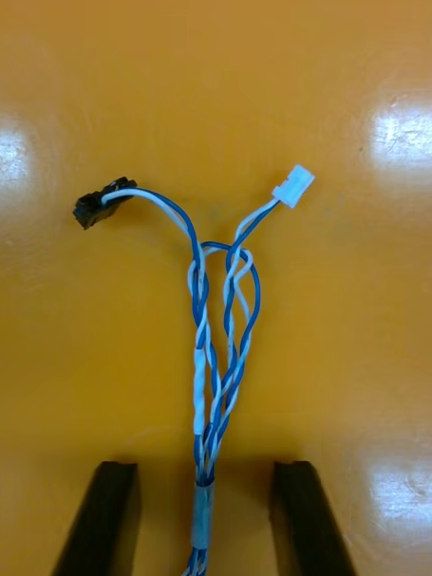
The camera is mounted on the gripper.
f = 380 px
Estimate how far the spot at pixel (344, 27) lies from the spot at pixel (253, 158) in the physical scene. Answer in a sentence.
The spot at pixel (253, 158) and the spot at pixel (344, 27) are 3.4 cm apart.
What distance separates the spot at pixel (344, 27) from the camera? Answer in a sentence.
The distance between the lens and the spot at pixel (344, 27) is 8.3 cm.
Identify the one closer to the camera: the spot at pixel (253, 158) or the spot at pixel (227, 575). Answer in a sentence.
Of the two, the spot at pixel (253, 158) and the spot at pixel (227, 575), the one nearest the camera is the spot at pixel (253, 158).
